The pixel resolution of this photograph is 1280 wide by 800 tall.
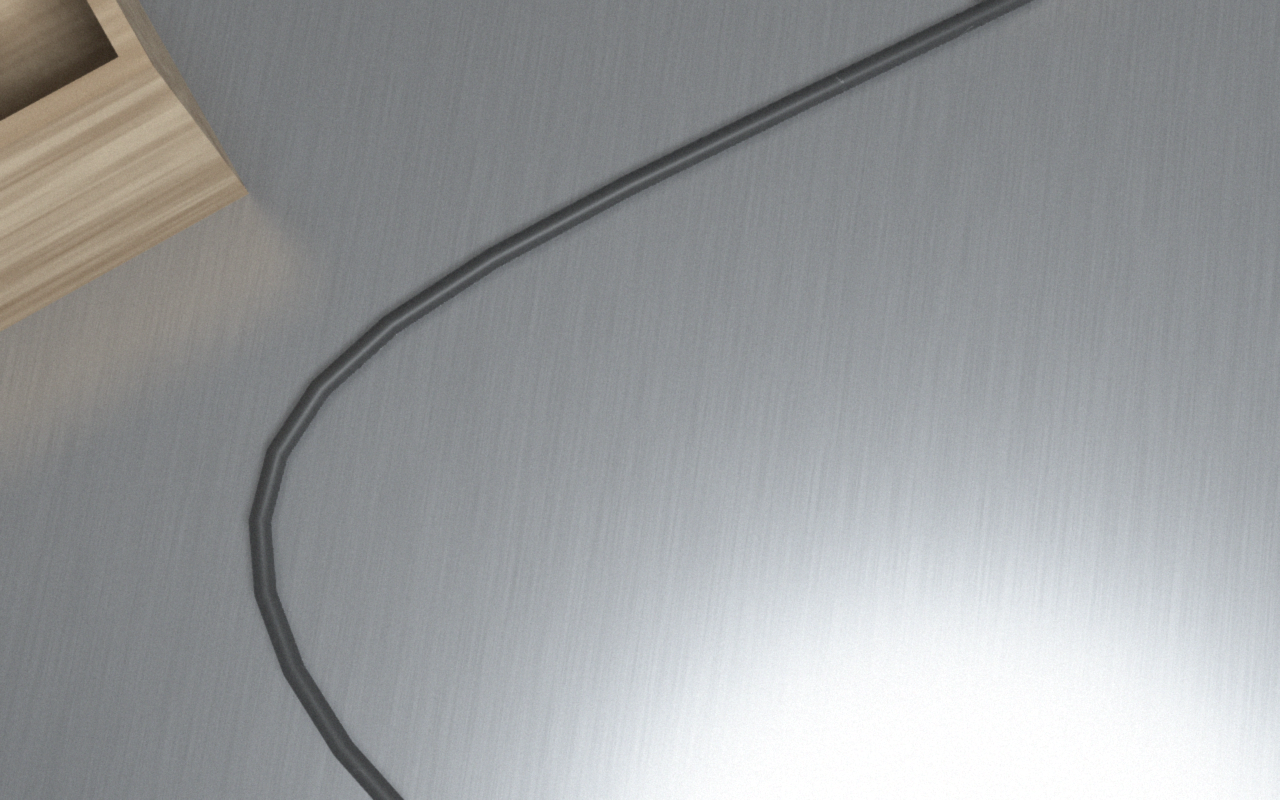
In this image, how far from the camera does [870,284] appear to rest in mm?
436

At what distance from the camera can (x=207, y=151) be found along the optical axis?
405 millimetres

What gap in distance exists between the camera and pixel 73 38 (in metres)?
0.45

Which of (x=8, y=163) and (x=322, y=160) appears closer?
(x=8, y=163)

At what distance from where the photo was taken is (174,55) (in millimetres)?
447

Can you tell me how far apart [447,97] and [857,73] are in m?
0.10

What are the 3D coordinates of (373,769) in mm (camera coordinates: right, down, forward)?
(-62, 87, 411)

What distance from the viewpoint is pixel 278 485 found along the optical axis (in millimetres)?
424

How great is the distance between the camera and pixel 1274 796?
41.4 centimetres

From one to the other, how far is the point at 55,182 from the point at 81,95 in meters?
0.03

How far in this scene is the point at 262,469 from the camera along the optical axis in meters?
0.42

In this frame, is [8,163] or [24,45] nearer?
[8,163]

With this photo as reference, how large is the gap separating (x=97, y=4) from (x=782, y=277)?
0.570 feet

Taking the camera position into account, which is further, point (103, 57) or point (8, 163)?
point (103, 57)

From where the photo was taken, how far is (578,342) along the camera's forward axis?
434mm

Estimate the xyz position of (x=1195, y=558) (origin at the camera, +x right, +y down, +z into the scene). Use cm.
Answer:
(13.4, 3.8, 42.4)

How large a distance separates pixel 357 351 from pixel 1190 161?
21.4 centimetres

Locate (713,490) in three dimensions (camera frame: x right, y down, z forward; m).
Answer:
(0.018, 0.022, 0.427)

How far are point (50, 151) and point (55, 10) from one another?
9.9cm

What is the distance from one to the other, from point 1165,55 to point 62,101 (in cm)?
26.9

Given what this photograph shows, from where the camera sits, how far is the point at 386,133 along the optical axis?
0.44m
